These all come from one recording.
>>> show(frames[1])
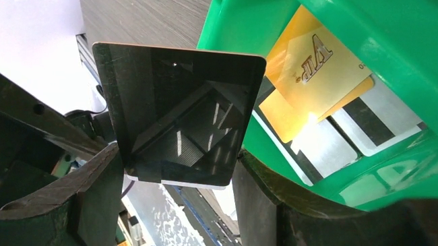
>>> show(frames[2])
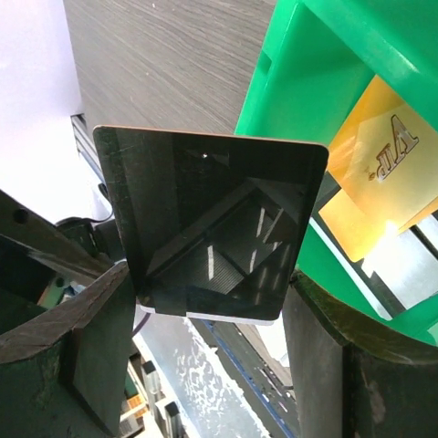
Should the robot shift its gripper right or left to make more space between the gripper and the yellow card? left
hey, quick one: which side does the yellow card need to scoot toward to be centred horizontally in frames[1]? left
